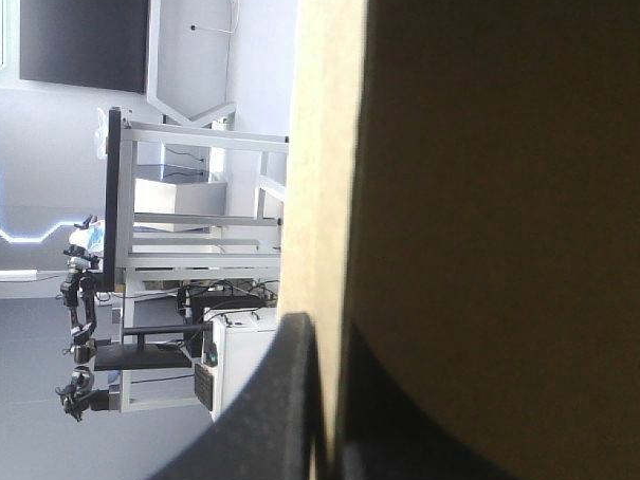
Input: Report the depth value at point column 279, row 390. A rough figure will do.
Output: 9 centimeters
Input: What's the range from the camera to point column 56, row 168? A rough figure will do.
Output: 427 centimeters
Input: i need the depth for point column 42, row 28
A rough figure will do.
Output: 402 centimeters
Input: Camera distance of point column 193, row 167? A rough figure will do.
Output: 401 centimeters
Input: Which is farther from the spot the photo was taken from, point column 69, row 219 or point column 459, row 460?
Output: Point column 69, row 219
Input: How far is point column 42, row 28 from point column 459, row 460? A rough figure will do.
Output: 481 centimeters
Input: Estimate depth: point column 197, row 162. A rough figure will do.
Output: 402 centimeters
